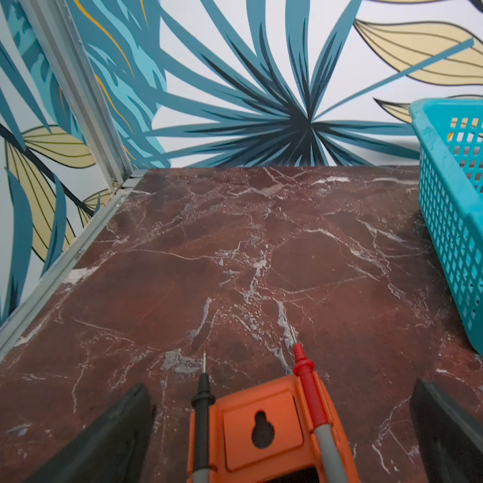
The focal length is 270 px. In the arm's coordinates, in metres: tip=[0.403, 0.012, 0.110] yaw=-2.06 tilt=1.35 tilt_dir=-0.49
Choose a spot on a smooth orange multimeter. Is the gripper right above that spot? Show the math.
Smooth orange multimeter: at (261, 431)
Where the gripper would land: (281, 449)
Offset right in the image: about -0.011 m
Offset up in the image: about 0.009 m
Image right, in the arm's axes = (cos(yaw), sin(yaw)) = (cos(-2.06), sin(-2.06)) = (-0.470, -0.883)
Image up, in the arm's axes = (-sin(yaw), cos(yaw)) = (0.883, -0.470)
Move = offset right * image right + offset up * image up = -0.011 * (-0.470, -0.883) + 0.009 * (0.883, -0.470) = (0.013, 0.005) m
Target = tip + move = (0.403, 0.012) + (0.013, 0.005) = (0.416, 0.017) m
Distance to move = sqrt(0.013^2 + 0.005^2) = 0.014 m
Lined up (within 0.02 m)? 0.014 < 0.02, so yes
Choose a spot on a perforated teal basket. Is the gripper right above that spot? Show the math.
Perforated teal basket: at (447, 234)
Where the gripper would land: (281, 449)
Offset right in the image: about 0.137 m
Offset up in the image: about 0.135 m
Image right, in the arm's axes = (cos(yaw), sin(yaw)) = (cos(-2.06), sin(-2.06)) = (-0.470, -0.883)
Image up, in the arm's axes = (-sin(yaw), cos(yaw)) = (0.883, -0.470)
Move = offset right * image right + offset up * image up = 0.137 * (-0.470, -0.883) + 0.135 * (0.883, -0.470) = (0.055, -0.184) m
Target = tip + move = (0.403, 0.012) + (0.055, -0.184) = (0.458, -0.172) m
Distance to move = sqrt(0.055^2 + (-0.184)^2) = 0.192 m
Lined up (within 0.02 m)? 0.192 >= 0.02, so no
